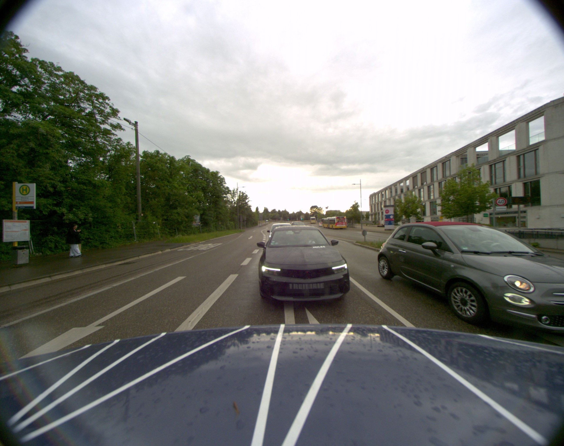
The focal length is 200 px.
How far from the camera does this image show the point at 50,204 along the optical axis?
10.6 m

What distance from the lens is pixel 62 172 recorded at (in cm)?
1144

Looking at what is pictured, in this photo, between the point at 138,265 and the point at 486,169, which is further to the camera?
the point at 486,169

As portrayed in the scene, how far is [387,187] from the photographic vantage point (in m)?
74.4

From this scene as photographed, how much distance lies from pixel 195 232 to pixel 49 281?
23.4 metres

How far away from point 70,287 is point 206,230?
1111 inches

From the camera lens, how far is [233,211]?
2285 inches

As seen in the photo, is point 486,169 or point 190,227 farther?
point 486,169

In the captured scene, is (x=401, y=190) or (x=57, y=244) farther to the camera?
(x=401, y=190)

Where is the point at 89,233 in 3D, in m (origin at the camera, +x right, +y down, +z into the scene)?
(-13.16, 0.54, 13.48)

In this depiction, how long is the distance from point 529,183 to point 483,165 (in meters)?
7.80

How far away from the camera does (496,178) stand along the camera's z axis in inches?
1225

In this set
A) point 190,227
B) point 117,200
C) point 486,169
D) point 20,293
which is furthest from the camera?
point 486,169

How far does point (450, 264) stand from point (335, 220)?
44148 millimetres

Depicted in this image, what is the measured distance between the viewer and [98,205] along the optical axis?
13662mm

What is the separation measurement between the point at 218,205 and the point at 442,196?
1355 inches

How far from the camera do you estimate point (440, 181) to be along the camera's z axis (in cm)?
4427

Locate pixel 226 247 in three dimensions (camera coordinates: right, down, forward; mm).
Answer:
(-4447, 1719, 15655)

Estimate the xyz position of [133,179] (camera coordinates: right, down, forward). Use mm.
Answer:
(-16023, -4924, 21258)

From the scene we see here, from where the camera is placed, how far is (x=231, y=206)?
55.8 m

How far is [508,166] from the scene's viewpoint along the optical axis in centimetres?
2880

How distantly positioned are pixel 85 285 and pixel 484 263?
9870 mm

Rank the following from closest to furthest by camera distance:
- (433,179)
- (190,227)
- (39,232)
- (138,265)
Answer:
(138,265), (39,232), (190,227), (433,179)
